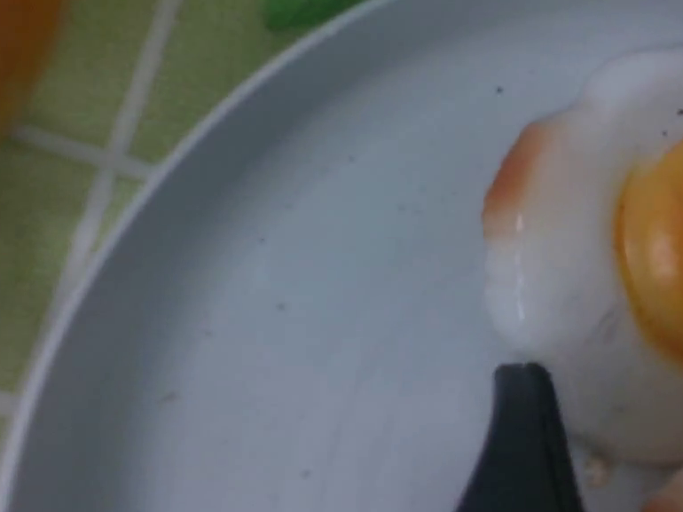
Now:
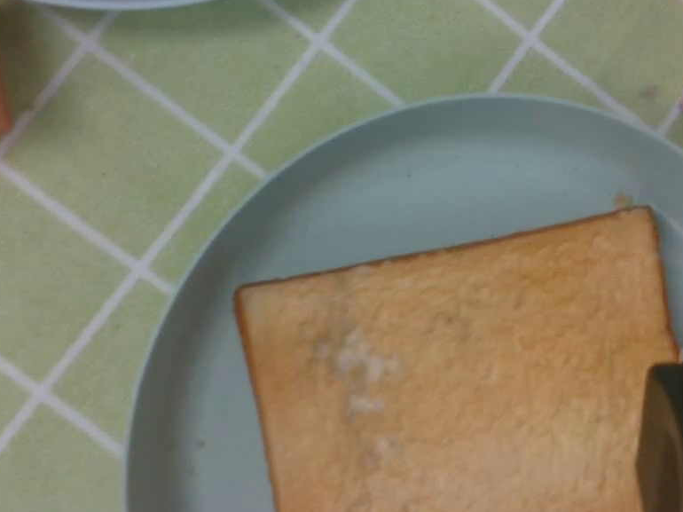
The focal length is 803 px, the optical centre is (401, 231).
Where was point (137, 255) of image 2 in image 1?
out of view
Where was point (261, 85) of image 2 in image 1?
out of view
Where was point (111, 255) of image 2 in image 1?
out of view
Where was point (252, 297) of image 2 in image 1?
out of view
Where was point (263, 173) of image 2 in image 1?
out of view
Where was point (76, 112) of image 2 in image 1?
out of view
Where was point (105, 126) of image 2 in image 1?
out of view
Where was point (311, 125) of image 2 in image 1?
out of view
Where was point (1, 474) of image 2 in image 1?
out of view
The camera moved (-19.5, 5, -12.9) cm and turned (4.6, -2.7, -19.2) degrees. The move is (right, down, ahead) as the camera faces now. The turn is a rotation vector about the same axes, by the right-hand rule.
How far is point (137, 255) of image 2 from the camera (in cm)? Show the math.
Match in image 1: out of view, so can't triangulate
Depth: about 21.8 cm
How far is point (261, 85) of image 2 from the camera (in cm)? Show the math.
Match in image 1: out of view, so can't triangulate
Depth: about 22.7 cm
